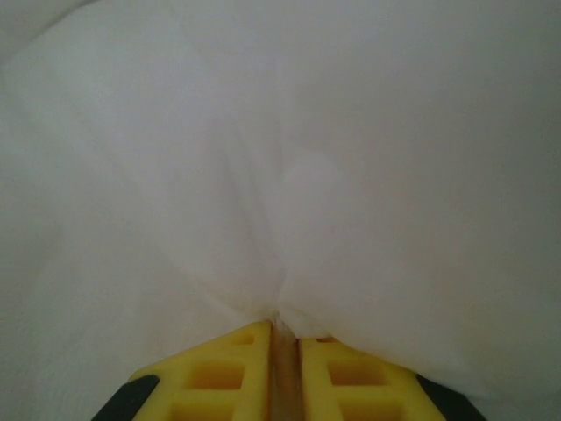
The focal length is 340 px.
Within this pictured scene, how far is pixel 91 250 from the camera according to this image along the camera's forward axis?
93mm

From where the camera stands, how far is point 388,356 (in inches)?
2.66

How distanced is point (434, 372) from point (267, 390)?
0.031m

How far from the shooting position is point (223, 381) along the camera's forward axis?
0.070m

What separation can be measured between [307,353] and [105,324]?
51 millimetres

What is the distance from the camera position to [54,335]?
84 millimetres

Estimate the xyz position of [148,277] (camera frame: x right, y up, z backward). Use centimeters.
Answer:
(-3.4, -1.8, -8.6)

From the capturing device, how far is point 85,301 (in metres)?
0.087

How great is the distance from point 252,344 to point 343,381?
0.83 inches

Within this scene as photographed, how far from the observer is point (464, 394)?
60mm

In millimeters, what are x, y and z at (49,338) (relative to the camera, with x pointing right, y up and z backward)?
(-58, -32, -83)

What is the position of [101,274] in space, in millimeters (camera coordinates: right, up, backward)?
(-48, -18, -90)

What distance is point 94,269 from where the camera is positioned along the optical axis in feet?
0.298

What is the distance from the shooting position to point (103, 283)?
8.9 cm

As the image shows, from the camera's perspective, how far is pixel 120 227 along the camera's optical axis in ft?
0.306
